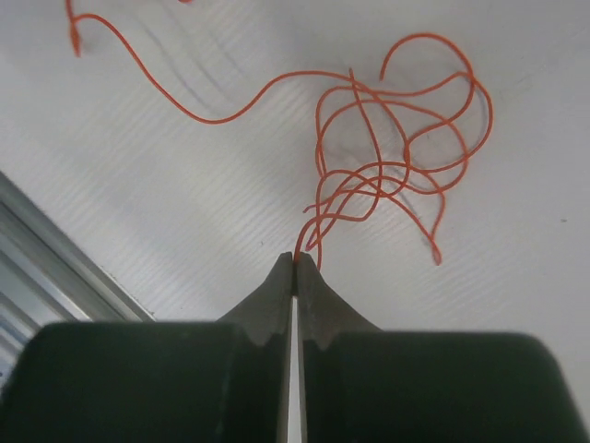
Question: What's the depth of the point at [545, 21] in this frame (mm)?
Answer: 188

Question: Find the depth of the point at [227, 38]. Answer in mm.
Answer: 202

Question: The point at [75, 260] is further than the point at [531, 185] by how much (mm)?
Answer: 43

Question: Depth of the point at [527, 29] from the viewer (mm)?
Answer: 190

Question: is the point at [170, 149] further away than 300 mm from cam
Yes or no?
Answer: No

